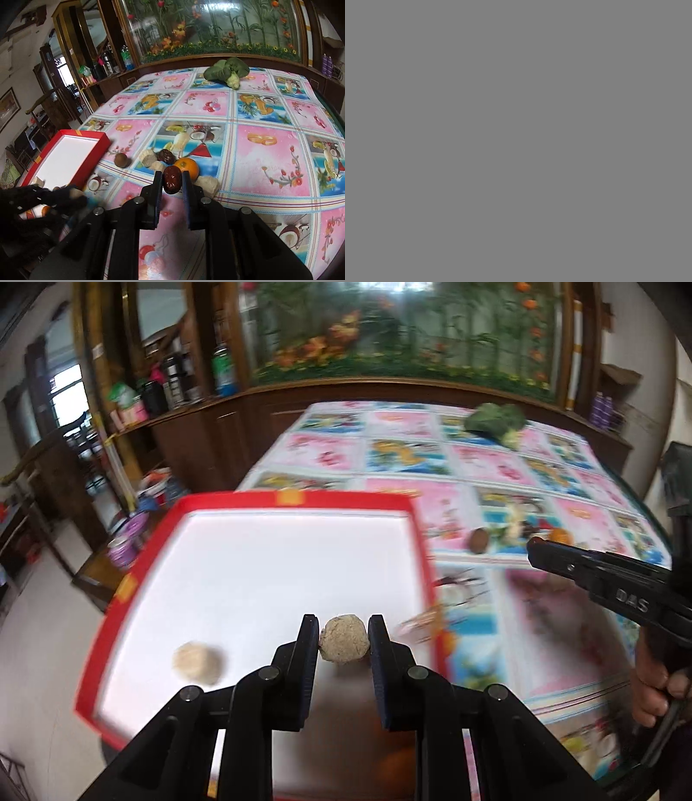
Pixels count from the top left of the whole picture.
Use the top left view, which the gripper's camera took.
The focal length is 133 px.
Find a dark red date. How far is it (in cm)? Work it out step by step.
Location: (171, 180)
Endpoints: (171, 165), (173, 194)
Size in the image = √((173 − 171)² + (194 − 165)²) = 29 px
Physical size ≈ 2.7 cm
Depth = focal length × physical size / size in the image = 133 × 2.7 / 29 = 12.4 cm
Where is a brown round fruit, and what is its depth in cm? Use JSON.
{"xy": [122, 160], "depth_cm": 19.7}
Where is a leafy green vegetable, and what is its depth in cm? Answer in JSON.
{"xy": [226, 71], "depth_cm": 31.0}
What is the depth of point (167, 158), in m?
0.183
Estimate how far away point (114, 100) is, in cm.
45.8
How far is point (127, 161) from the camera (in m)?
0.203
